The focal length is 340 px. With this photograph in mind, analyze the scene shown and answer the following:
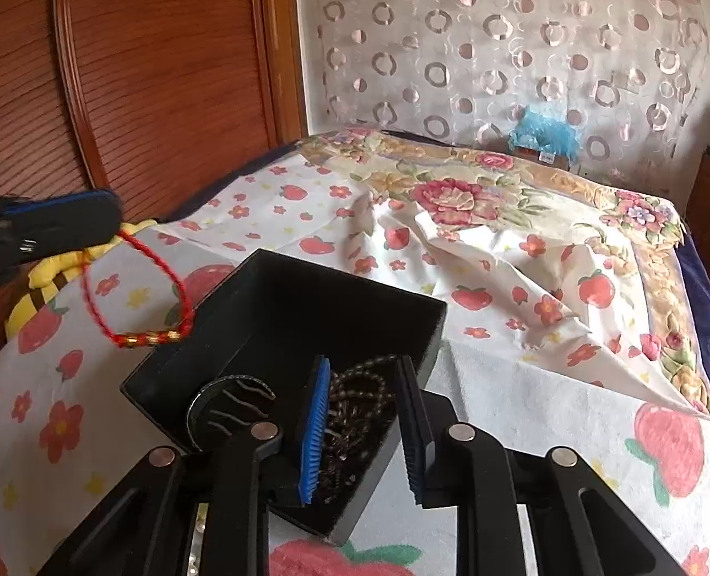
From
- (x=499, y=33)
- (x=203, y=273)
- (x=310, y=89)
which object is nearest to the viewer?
(x=203, y=273)

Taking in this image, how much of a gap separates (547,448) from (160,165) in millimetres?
1036

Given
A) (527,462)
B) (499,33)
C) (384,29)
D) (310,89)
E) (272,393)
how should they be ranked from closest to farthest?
(527,462) → (272,393) → (499,33) → (384,29) → (310,89)

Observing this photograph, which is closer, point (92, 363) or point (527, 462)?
point (527, 462)

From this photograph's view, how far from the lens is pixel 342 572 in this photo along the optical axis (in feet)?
0.393

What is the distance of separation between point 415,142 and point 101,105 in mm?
1083

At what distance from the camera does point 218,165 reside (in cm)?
101.8

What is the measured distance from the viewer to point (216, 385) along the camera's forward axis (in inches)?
7.49

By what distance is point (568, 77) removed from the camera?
1.238m

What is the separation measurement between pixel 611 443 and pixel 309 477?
19.1 centimetres

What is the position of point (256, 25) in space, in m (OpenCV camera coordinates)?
(-0.350, -0.911, 0.878)

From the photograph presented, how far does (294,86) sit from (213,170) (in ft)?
4.197

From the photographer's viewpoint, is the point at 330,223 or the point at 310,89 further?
the point at 310,89

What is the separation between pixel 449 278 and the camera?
66.7cm

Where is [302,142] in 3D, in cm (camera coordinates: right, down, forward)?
(-20.2, -55.7, 120.5)

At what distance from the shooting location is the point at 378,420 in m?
0.173

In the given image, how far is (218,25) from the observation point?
2.514 feet

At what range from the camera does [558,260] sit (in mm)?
647

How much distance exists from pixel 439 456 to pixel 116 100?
3.196ft

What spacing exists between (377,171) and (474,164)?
1.137ft

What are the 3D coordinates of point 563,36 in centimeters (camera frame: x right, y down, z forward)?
(103.8, -126.2, 109.5)

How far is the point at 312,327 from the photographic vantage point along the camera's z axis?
0.222m

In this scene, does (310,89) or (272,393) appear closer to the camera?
(272,393)
